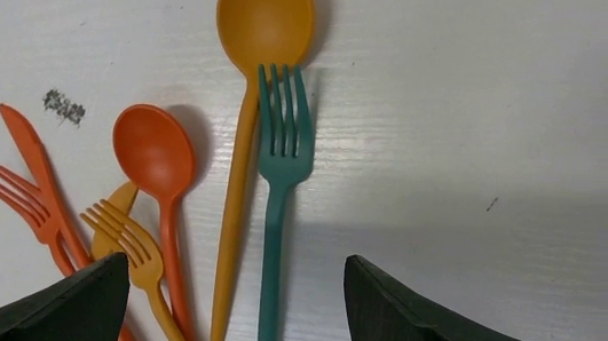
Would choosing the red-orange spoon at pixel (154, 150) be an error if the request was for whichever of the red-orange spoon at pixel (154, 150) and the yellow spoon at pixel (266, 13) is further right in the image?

yes

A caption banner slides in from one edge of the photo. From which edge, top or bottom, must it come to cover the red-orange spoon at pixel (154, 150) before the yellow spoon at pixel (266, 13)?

bottom

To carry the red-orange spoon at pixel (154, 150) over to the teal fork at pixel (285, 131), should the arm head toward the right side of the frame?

yes

